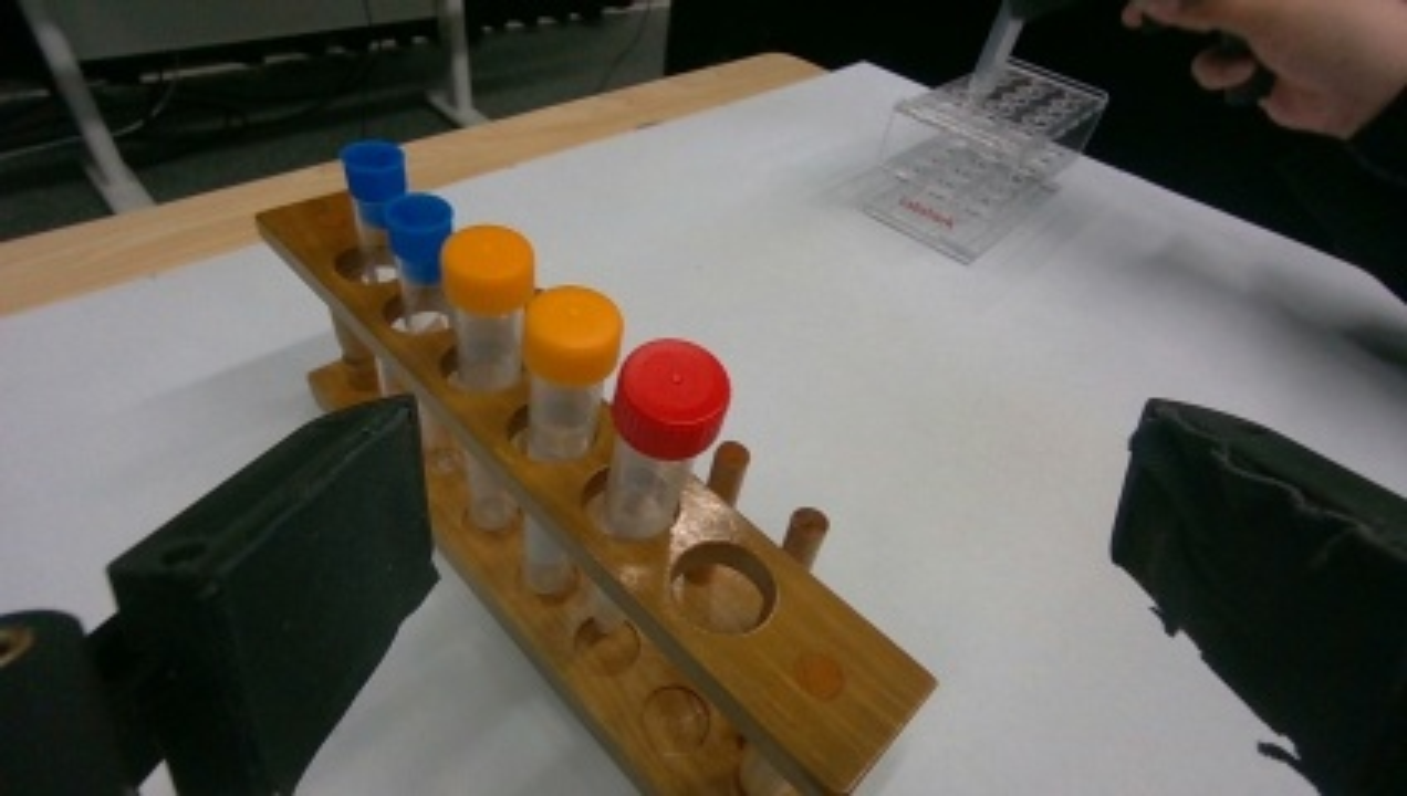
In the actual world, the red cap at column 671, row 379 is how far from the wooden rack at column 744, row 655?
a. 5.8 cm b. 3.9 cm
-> a
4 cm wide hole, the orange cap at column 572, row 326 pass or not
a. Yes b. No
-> a
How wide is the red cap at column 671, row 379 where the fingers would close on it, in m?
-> 0.020 m
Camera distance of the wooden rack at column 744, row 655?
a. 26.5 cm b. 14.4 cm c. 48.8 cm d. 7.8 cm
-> b
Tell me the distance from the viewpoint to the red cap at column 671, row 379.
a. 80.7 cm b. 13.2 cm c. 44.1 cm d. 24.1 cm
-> b
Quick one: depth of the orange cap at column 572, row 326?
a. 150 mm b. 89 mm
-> a
